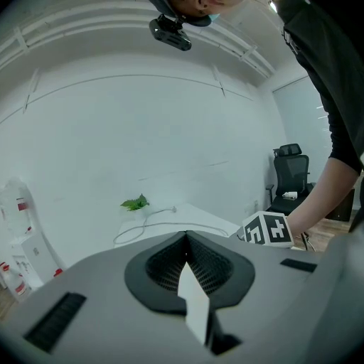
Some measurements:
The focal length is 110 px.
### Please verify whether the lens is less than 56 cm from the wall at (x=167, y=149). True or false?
False

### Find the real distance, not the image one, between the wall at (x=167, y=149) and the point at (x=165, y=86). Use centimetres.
73.0 cm

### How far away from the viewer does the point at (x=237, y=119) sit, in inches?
52.9 in

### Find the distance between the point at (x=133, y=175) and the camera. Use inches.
32.4 in

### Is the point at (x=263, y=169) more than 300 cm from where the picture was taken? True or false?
False

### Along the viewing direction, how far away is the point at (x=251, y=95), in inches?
62.9 in

